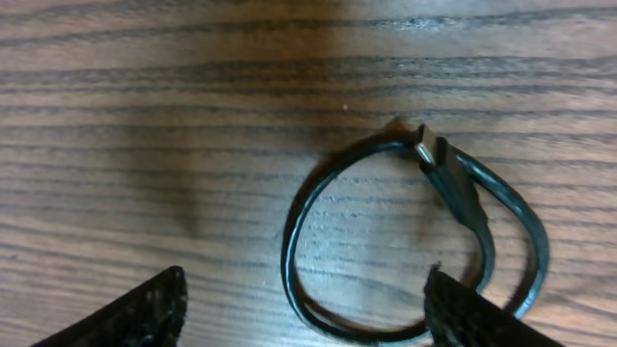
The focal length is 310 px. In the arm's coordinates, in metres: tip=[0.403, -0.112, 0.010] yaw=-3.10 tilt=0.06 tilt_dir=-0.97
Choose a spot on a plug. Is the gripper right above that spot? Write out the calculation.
Plug: pixel (439, 164)
Spot straight below the gripper: (307, 254)
Gap right in the image ~ 0.033 m
Gap up in the image ~ 0.041 m
Image right, in the arm's axes = (cos(yaw), sin(yaw)) = (cos(-3.10), sin(-3.10)) = (-0.999, -0.042)
Image up, in the arm's axes = (-sin(yaw), cos(yaw)) = (0.042, -0.999)
Move = gap right * image right + gap up * image up = 0.033 * (-0.999, -0.042) + 0.041 * (0.042, -0.999) = (-0.031, -0.042) m
New position = tip + move = (0.403, -0.112) + (-0.031, -0.042) = (0.372, -0.154) m
Length of the move = sqrt((-0.031)**2 + (-0.042)**2) = 0.052 m
Lined up (within 0.02 m)? 0.052 >= 0.02, so no
